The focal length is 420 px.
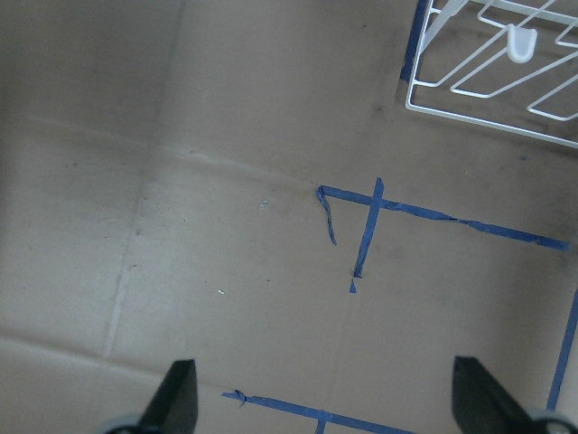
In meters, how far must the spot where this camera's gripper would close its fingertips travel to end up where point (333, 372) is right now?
0.322

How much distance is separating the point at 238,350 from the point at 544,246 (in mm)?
353

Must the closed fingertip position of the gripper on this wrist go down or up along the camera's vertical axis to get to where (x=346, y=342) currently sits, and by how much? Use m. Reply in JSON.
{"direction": "down", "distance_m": 0.080}

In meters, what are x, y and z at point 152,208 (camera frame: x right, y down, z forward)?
(-0.156, -0.007, 0.458)

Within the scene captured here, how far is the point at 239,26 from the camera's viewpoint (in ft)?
1.491

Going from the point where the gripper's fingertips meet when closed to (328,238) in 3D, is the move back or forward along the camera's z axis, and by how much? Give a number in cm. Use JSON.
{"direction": "forward", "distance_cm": 29.7}

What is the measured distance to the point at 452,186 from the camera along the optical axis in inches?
17.91

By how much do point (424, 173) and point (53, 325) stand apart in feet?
1.447

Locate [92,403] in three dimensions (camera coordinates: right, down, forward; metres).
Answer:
(-0.224, 0.210, 0.463)

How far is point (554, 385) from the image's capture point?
456 millimetres

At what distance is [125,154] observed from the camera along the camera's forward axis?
1.500 feet

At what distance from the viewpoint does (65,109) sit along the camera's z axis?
0.457 metres

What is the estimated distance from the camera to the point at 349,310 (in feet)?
1.502

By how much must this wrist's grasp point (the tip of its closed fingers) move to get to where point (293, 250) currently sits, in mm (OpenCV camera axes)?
(-12, -21, 298)

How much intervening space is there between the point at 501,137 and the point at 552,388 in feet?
0.919

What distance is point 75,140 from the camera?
45.8cm

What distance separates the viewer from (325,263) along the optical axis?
1.501ft

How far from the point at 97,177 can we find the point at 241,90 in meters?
0.185

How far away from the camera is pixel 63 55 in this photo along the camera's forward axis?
1.498 ft

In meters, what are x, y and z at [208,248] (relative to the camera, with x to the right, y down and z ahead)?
(-0.094, 0.037, 0.458)

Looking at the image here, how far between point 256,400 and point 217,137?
292mm

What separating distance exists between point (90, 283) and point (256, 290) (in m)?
0.182
